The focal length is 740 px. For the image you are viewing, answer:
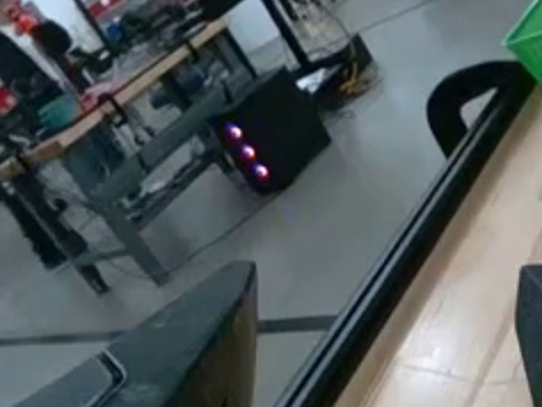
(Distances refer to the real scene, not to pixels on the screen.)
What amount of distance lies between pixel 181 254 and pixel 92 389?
3.397 m

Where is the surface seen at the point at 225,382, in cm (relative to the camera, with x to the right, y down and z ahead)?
(-0.4, 1.8, 7.5)

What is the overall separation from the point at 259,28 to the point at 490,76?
3430mm

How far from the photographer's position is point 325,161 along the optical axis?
11.277ft

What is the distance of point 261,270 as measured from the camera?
2.811 meters

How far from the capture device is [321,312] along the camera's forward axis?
2.311 meters

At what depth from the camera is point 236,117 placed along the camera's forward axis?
3309 mm

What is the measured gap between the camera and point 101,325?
10.636 feet

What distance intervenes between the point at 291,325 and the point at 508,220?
192.4 centimetres

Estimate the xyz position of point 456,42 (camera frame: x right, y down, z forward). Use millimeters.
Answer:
(918, -797, 3579)

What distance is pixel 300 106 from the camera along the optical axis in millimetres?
3458

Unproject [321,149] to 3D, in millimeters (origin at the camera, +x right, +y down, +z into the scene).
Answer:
(244, -255, 3502)

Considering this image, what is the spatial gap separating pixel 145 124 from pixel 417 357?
9.916 feet

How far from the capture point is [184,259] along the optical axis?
3.366 m

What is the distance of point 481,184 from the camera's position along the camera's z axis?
548 mm

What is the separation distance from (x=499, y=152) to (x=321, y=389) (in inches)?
10.10

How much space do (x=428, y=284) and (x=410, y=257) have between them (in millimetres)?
36

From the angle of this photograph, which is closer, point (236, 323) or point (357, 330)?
point (236, 323)

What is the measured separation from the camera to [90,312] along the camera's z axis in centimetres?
350.0
